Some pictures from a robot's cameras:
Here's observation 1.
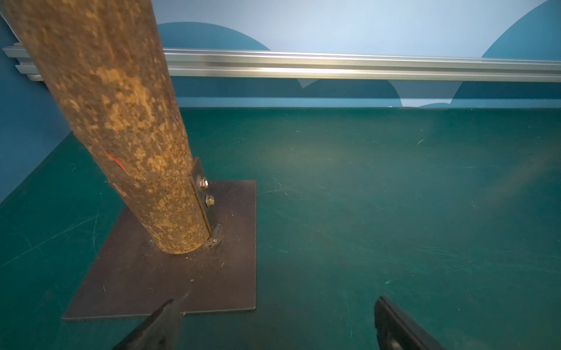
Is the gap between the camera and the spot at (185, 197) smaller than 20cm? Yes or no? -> yes
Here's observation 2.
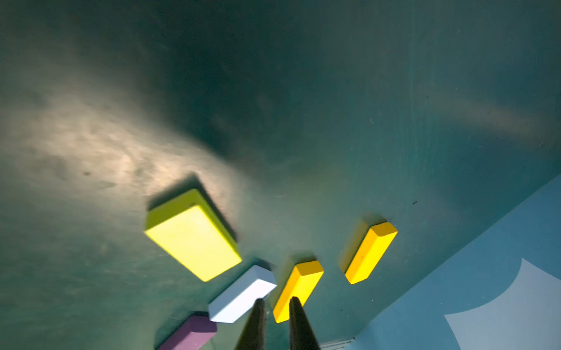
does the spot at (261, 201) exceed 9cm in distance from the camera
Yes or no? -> yes
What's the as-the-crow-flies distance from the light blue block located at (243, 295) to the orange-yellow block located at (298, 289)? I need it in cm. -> 6cm
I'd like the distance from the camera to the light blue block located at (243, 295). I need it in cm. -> 17cm
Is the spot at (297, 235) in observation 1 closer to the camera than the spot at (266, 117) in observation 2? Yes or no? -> no
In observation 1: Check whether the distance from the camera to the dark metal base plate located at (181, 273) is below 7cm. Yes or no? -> no
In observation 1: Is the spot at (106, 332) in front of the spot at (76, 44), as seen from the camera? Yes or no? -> no
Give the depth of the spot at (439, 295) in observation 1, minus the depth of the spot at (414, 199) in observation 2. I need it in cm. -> -6cm
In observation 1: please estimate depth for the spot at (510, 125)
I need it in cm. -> 35cm
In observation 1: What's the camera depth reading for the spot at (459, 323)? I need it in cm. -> 15cm
